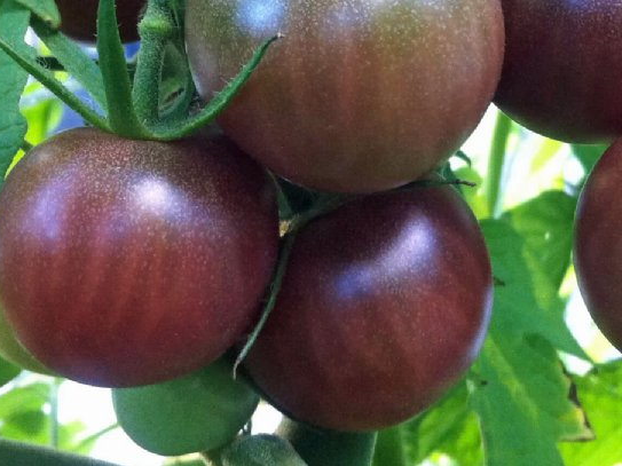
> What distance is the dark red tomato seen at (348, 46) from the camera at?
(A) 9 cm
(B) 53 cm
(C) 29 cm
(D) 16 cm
D
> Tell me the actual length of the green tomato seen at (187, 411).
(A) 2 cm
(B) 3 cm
A
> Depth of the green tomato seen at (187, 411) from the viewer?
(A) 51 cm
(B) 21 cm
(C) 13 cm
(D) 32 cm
B
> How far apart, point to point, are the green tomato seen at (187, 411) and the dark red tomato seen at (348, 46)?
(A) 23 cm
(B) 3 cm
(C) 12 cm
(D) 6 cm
D
